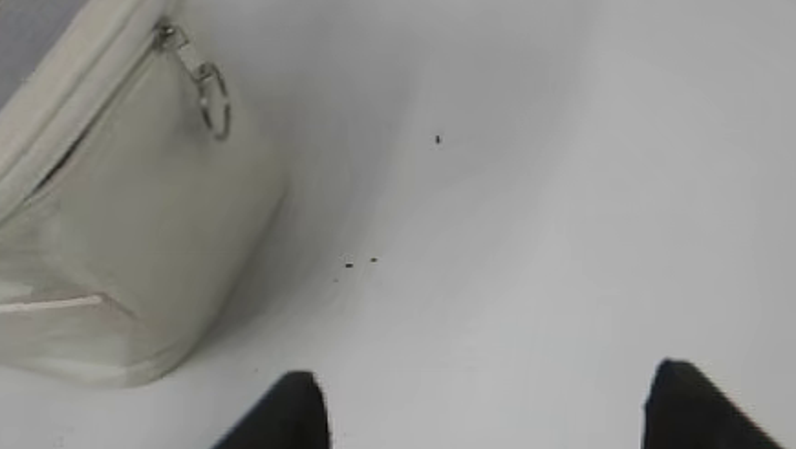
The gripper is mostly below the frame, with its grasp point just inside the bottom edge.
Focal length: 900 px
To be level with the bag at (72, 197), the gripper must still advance 0.175 metres.
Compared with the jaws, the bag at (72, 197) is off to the left.
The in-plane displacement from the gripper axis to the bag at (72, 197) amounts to 0.130 metres left and 0.030 metres down.
